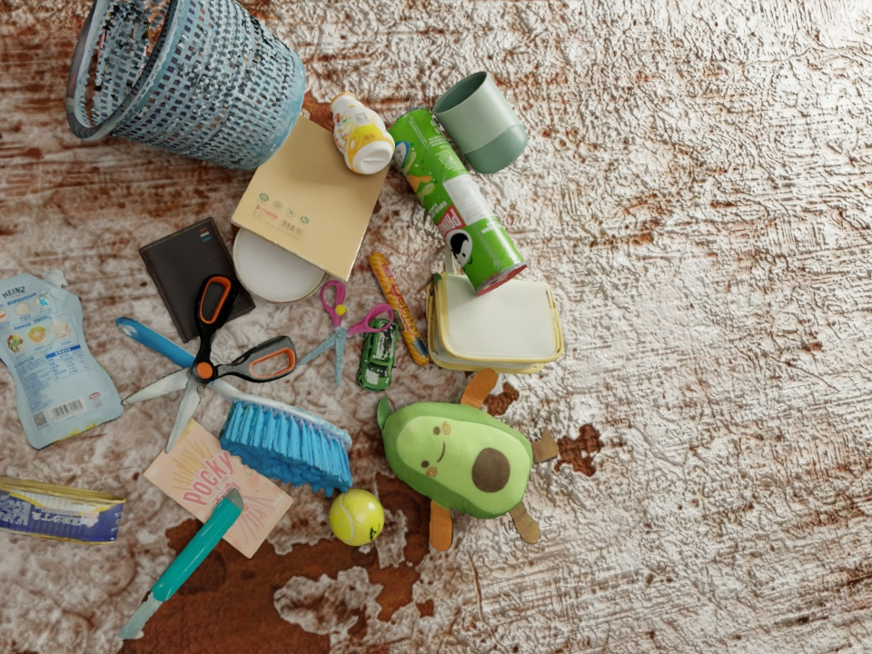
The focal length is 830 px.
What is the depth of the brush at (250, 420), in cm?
95.2
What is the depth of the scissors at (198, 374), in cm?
92.7
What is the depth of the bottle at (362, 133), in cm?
101.4
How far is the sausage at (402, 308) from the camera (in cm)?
103.7
